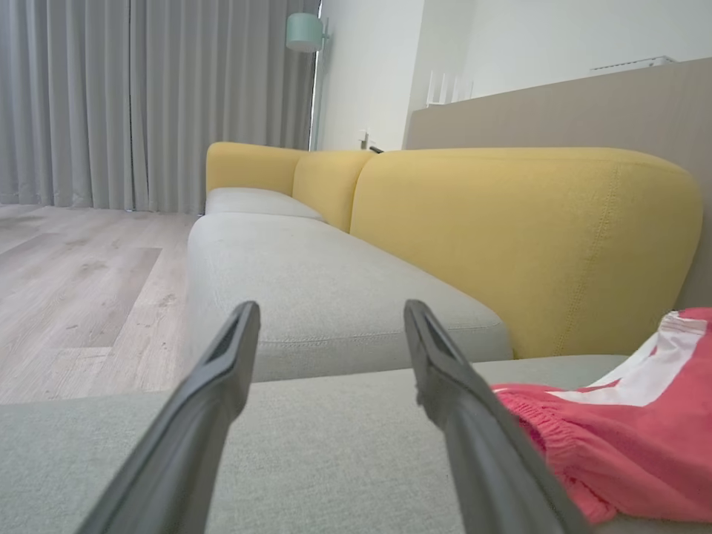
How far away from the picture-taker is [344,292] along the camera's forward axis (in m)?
0.663

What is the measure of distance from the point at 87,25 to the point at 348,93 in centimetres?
220.6

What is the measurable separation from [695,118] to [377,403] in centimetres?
93.3

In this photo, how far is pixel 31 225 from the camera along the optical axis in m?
2.204

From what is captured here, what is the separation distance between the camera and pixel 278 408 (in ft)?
0.977

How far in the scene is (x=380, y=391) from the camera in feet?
1.137

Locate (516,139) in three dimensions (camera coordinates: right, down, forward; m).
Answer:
(0.523, -0.416, 1.234)

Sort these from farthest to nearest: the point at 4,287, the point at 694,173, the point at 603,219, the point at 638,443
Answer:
the point at 4,287
the point at 694,173
the point at 603,219
the point at 638,443

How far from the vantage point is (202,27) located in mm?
3034

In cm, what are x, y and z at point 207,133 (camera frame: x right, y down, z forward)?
(-135.8, -122.5, 325.7)

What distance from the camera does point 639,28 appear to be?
1144mm

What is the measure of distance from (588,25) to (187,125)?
118.73 inches

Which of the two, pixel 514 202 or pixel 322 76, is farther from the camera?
pixel 322 76

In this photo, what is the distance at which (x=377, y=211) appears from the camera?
142.0 cm

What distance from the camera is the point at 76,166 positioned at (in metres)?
2.917

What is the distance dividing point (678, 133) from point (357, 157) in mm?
1163

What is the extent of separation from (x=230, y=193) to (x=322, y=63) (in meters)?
1.738

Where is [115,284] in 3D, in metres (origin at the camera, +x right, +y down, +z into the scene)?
(-1.033, 0.074, 1.471)

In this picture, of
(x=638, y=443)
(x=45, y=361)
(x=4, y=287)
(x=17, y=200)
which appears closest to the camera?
(x=638, y=443)

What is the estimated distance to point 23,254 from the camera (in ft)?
5.455

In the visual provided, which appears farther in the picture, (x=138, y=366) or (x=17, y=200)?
(x=17, y=200)

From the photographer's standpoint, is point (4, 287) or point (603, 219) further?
point (4, 287)

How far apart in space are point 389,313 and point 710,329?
0.394 metres
